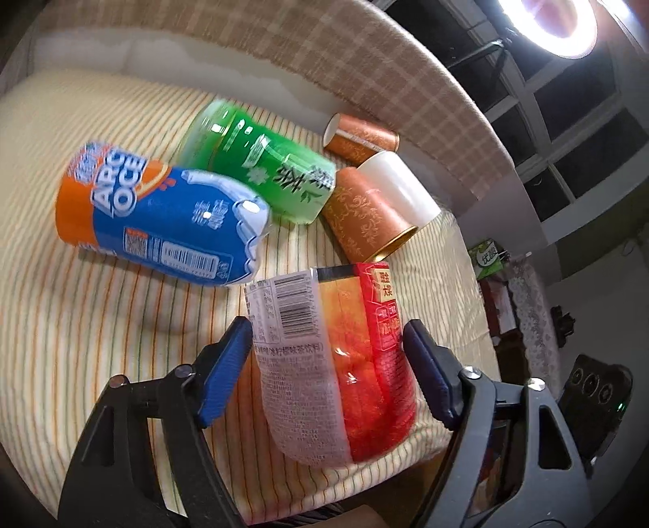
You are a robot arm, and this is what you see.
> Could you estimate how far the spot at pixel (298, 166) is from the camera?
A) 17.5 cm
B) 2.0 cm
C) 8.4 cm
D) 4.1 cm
A
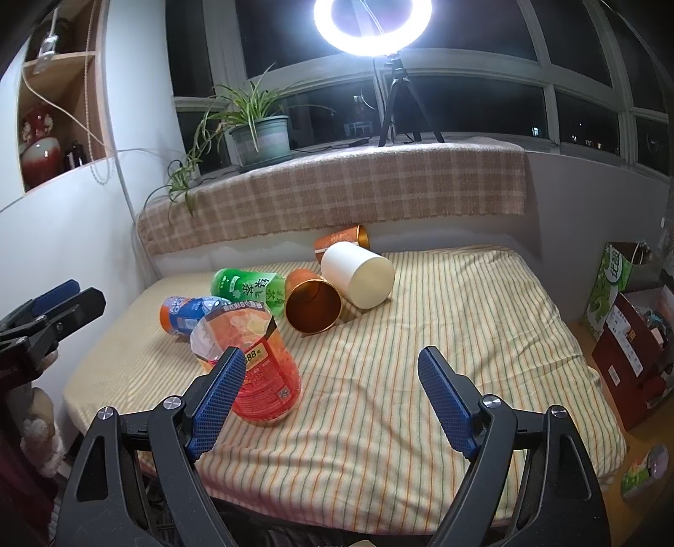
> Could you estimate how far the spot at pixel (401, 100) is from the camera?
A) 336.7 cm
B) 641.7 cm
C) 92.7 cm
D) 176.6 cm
C
